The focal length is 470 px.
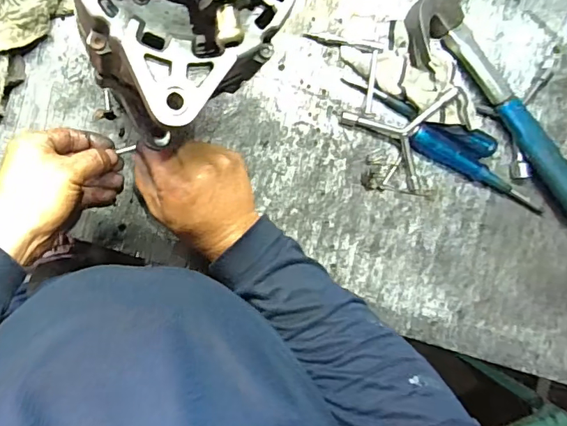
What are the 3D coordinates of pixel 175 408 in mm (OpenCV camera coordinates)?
(-57, 100, 245)

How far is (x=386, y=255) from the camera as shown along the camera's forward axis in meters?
0.593

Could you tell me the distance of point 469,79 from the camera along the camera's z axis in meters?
0.624

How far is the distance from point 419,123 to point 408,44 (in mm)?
94

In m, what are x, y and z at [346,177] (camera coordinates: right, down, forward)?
(0.067, -0.043, 0.575)

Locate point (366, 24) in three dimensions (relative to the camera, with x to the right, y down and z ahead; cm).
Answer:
(9.2, -22.5, 57.7)

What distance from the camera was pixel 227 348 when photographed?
1.018 feet

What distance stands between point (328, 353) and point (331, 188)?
21.9 cm

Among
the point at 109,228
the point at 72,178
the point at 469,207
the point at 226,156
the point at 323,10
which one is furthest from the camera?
the point at 469,207

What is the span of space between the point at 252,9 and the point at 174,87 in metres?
0.067

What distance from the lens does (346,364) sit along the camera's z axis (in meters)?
0.399

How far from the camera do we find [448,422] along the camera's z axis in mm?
384

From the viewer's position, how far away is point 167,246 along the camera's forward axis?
502mm

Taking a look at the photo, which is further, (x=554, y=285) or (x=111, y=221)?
(x=554, y=285)

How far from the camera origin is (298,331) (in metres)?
0.403

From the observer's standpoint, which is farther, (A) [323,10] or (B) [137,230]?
(A) [323,10]

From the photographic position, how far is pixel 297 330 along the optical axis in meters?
0.404

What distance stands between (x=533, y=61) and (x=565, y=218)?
196 mm

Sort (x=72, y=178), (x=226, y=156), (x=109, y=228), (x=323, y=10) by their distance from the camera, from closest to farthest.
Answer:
(x=72, y=178)
(x=226, y=156)
(x=109, y=228)
(x=323, y=10)

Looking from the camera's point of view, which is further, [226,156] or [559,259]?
[559,259]

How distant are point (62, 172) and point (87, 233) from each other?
0.132 m

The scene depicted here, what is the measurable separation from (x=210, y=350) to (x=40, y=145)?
219 mm

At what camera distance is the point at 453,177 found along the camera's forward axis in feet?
2.044
